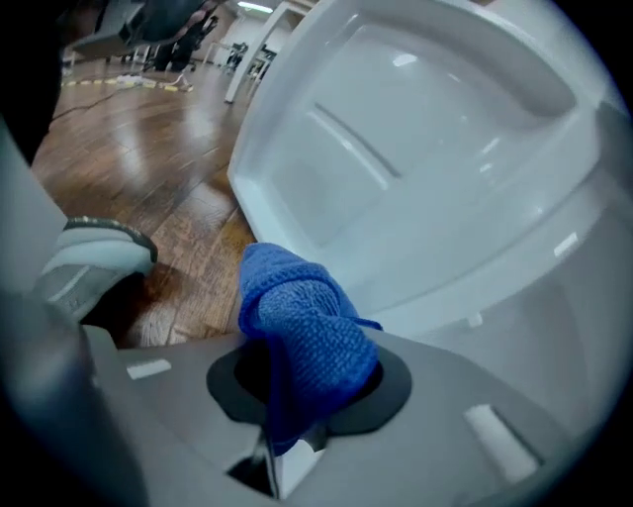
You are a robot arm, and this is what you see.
(1) What's the range from the camera to the spot at pixel (382, 357)? Answer in a sentence.
Solution: In camera coordinates, the spot at pixel (382, 357) has a depth of 56 millimeters.
(2) How far away from the viewer does the spot at pixel (427, 351) sit? Answer in a sentence.
Solution: The depth of the spot at pixel (427, 351) is 55 millimeters.
(3) Camera distance of the spot at pixel (384, 355)? Answer in a sentence.
Solution: The estimated depth of the spot at pixel (384, 355) from the camera is 57 millimeters.
(4) For this image, determine the depth of the spot at pixel (201, 367). Answer in a sentence.
Solution: The spot at pixel (201, 367) sits 43 millimeters from the camera.
(5) In three-dimensional space, how far apart are the spot at pixel (395, 358) and the spot at pixel (427, 351)? Answer in a sentence.
Solution: The spot at pixel (395, 358) and the spot at pixel (427, 351) are 19 millimeters apart.
(6) So how far away from us is the spot at pixel (219, 345) in this picture? Answer in a sentence.
Solution: Looking through the camera, the spot at pixel (219, 345) is about 61 millimeters away.
(7) How far apart are the spot at pixel (230, 358) and the spot at pixel (382, 357) in real space, point to point? Answer in a sentence.
Solution: The spot at pixel (382, 357) lies at a distance from the spot at pixel (230, 358) of about 68 millimeters.
(8) For this image, determine the depth of the spot at pixel (230, 358). Answer in a sentence.
Solution: The picture puts the spot at pixel (230, 358) at a depth of 53 millimeters.
